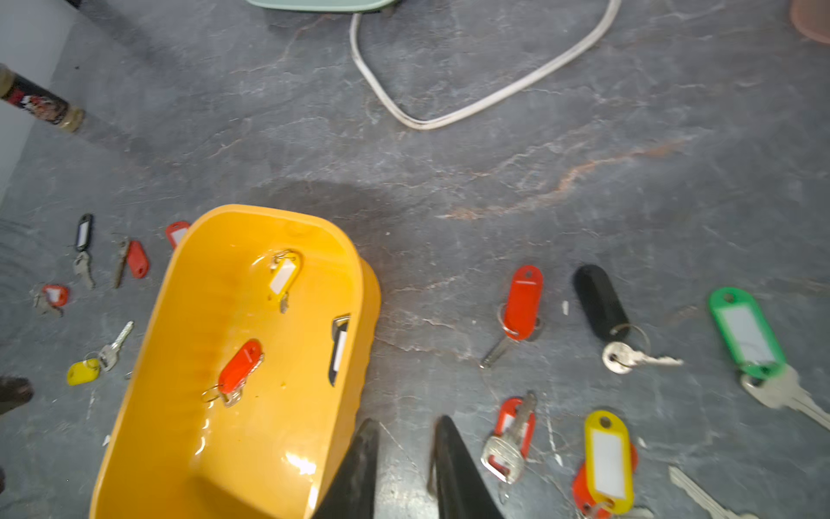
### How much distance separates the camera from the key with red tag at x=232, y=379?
I'd say 26 centimeters.

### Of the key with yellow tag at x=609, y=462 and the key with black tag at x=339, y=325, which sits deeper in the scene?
Farther: the key with black tag

